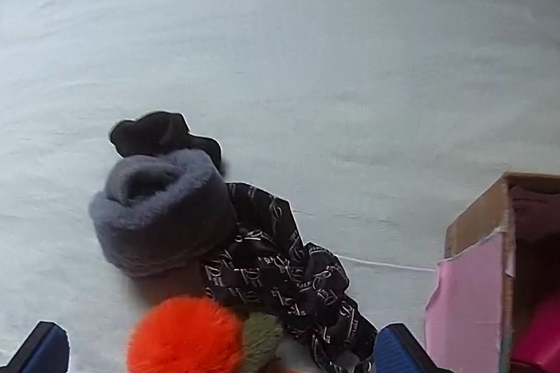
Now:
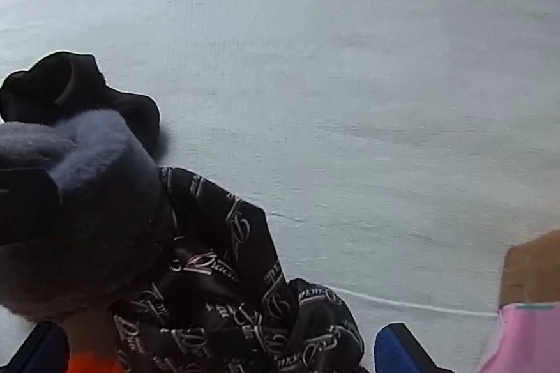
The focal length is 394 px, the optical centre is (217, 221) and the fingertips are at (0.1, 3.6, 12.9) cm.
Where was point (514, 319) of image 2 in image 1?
[446, 269]
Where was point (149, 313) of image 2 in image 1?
[223, 266]
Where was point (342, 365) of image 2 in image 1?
[335, 287]
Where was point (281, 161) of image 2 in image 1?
[299, 178]
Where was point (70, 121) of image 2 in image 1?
[170, 155]
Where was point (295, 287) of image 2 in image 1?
[307, 246]
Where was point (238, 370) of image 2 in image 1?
[277, 294]
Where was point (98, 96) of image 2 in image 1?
[185, 139]
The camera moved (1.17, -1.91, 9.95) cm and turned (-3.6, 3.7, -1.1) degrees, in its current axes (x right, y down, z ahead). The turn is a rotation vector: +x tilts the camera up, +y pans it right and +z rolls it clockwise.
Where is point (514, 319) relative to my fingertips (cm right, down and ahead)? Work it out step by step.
Same point in image 1: (446, 269)
Lens distortion: too large to triangulate
Depth ≈ 11.6 cm
Right of the camera ≈ 11.5 cm
Down from the camera ≈ 3.8 cm
From the fingertips = (right, down, depth) - fingertips = (11.5, 3.8, 11.6) - (0.1, 3.6, 12.9) = (11.4, 0.2, -1.3) cm
Between the fingers? no
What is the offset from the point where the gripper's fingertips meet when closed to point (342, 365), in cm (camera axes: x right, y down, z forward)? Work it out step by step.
Same point in image 1: (335, 287)
Lens distortion: noticeable, but triangulation still works here
With the camera's turn undone = (335, 287) rotated by (3.6, -3.7, 1.1) degrees = (306, 263)
Disparity in y = 263 - 365 = -102 px
Pixels from centre = 263 - 221 = 42 px
Depth = (focal length × move down - pixels from centre × move ahead) / disparity = (394 × (-1.91) - 42 × 9.95) / (-102) = (-752.54 - 417.9) / (-102) = -1170.44 / (-102) = 11.5 cm
Right of the camera ≈ 4.0 cm
Down from the camera ≈ 4.6 cm
From the fingertips = (right, down, depth) - fingertips = (4.0, 4.6, 11.5) - (0.1, 3.6, 12.9) = (3.9, 1.0, -1.4) cm
Between the fingers? maybe
